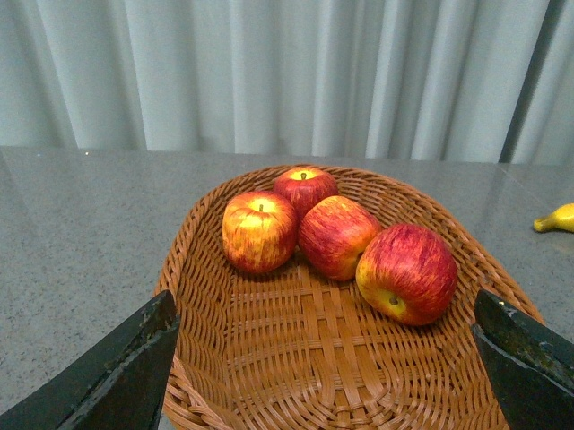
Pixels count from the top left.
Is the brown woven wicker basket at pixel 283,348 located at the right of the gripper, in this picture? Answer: No.
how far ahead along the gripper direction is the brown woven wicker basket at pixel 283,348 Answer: Measured along the approach axis, the fingertips are short of the brown woven wicker basket at pixel 283,348 by 97 millimetres.
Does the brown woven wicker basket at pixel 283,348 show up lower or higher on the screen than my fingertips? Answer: In the image, the brown woven wicker basket at pixel 283,348 appears lower than the fingertips.
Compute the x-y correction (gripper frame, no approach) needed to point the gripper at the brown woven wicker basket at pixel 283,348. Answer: To line the gripper up with the brown woven wicker basket at pixel 283,348 in its own frame, it should move 11 millimetres to the left and 138 millimetres down.
